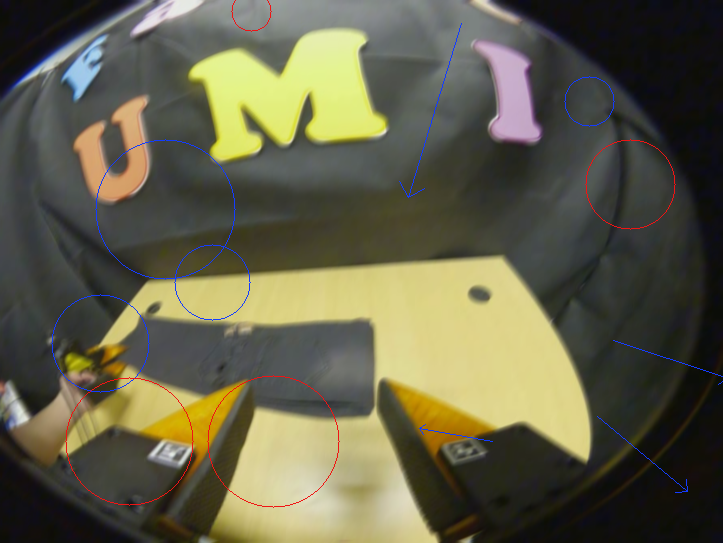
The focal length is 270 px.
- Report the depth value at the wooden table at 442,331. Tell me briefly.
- Roughly 49.0 cm.
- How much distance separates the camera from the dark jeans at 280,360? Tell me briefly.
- Somewhere near 41.5 cm.
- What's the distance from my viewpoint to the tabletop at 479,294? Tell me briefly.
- About 57.0 cm.
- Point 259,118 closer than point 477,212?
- yes
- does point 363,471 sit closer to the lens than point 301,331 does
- yes
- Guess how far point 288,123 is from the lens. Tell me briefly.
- Close to 41.6 cm.
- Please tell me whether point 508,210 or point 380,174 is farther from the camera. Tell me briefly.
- Point 508,210, I'd say.
